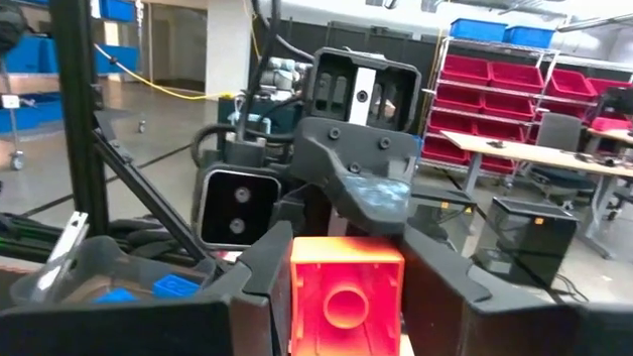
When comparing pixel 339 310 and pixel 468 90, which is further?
pixel 468 90

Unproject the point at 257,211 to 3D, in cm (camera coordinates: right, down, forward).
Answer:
(-3.6, 2.0, 19.8)

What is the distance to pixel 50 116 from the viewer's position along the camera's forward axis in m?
3.179

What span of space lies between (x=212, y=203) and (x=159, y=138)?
4310 millimetres

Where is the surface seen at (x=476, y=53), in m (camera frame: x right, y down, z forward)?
(1.786, -1.385, 3.637)

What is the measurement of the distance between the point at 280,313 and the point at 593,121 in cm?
436.9

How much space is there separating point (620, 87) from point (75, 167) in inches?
178.27

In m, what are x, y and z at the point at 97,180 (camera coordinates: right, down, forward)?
(-0.320, 0.003, 0.471)

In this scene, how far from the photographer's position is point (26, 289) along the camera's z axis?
38.2cm

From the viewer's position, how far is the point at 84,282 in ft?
1.566

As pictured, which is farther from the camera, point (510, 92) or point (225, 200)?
point (510, 92)

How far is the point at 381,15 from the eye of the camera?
4127mm

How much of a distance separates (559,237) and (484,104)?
1.887 m

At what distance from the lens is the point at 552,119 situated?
3.234 m

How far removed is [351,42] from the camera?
389.3 centimetres

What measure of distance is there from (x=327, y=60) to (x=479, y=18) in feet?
14.716

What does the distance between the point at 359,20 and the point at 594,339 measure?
4665 mm

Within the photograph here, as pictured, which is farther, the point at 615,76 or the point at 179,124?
the point at 179,124

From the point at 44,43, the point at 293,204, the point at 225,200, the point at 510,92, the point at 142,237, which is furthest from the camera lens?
the point at 510,92

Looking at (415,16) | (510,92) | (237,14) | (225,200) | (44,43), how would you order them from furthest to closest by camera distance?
1. (237,14)
2. (415,16)
3. (510,92)
4. (44,43)
5. (225,200)

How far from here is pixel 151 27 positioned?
491.9 centimetres

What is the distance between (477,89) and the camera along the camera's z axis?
3.582 metres

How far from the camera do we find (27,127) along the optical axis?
2954mm
